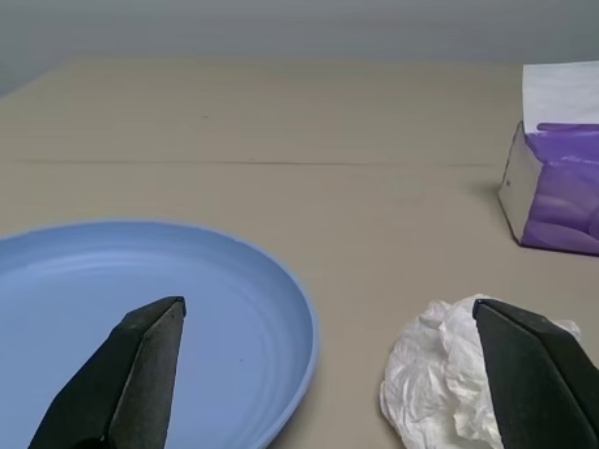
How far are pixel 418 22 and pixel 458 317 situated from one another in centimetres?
90.1

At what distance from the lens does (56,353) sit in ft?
0.708

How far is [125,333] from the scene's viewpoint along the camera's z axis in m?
0.094

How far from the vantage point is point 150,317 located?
0.333 feet

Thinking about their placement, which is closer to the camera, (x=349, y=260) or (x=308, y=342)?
(x=308, y=342)

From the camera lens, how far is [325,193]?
400mm

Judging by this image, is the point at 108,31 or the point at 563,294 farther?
the point at 108,31

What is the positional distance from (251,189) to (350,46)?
0.682m

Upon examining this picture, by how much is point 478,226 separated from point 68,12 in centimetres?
94.4

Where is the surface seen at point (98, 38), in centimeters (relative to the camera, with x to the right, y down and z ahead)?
(-39.4, -36.3, 101.1)

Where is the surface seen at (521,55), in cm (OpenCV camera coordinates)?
(41.5, -31.5, 99.5)

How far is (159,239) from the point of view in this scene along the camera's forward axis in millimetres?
283

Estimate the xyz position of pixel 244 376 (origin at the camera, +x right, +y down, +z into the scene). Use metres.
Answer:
(-0.022, 0.061, 0.201)

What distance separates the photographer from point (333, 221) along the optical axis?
0.357 m

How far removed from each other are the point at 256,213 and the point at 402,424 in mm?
209

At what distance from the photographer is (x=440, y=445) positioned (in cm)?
17.0

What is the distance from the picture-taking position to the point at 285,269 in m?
0.242

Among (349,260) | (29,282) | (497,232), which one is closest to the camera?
(29,282)

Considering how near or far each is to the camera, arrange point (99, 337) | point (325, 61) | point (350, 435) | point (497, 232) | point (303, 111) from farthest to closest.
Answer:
1. point (325, 61)
2. point (303, 111)
3. point (497, 232)
4. point (99, 337)
5. point (350, 435)

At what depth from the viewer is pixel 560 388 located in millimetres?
82

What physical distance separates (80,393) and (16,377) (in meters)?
0.152

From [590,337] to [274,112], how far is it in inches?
17.87

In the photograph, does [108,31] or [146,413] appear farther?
[108,31]
